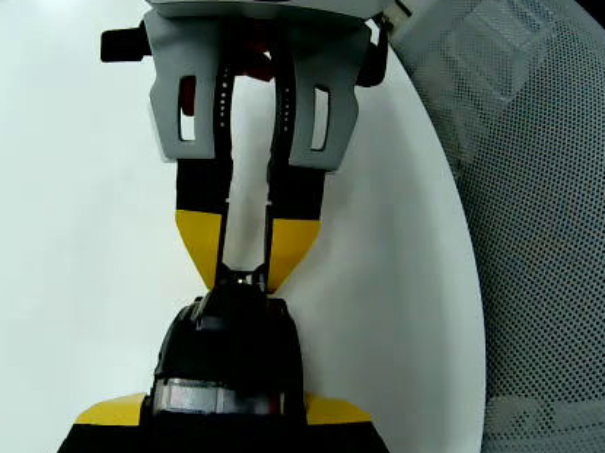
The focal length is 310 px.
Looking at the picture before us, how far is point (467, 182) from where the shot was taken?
0.811 ft

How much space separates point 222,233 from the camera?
0.137m

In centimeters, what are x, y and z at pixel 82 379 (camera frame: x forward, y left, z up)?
(12.4, 11.8, -8.5)

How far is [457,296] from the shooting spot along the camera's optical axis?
0.603 feet

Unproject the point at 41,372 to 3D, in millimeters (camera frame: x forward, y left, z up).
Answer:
(119, 148, -86)

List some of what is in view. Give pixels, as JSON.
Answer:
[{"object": "hook", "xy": [242, 278]}, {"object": "mesh chair", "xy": [576, 242]}]

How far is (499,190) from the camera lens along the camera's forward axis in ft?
0.716

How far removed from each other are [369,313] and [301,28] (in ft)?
0.478

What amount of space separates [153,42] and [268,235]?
0.097 meters

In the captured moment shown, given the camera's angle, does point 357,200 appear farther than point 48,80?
No

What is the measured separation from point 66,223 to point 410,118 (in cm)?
27.9

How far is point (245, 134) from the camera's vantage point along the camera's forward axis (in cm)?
21.1

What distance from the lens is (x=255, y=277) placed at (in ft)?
0.511

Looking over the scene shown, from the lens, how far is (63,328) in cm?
13.4

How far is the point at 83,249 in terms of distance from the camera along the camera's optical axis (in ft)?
0.514

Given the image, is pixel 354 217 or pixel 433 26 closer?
pixel 354 217
